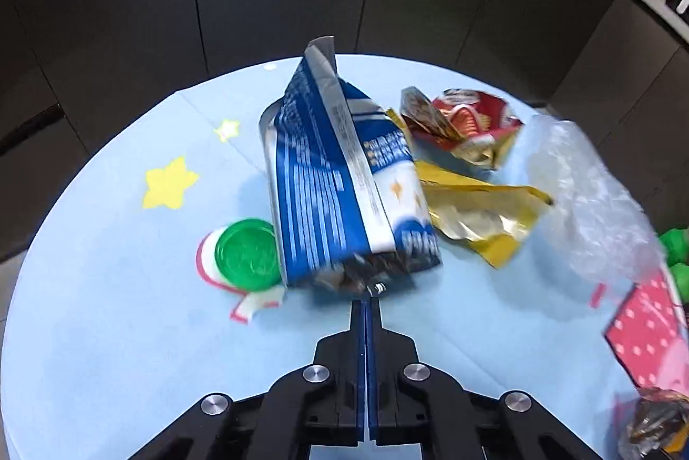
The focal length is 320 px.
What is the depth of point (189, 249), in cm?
15.6
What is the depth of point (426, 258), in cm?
14.0
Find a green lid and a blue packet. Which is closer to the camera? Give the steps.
Green lid: pixel (245, 251), depth ≈ 15.8 cm
Blue packet: pixel (347, 199), depth ≈ 13.2 cm
Depths: 13.2 < 15.8
Closer to the camera: blue packet
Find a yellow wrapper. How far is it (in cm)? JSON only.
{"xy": [493, 218], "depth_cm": 17.4}
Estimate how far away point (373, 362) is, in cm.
8.7
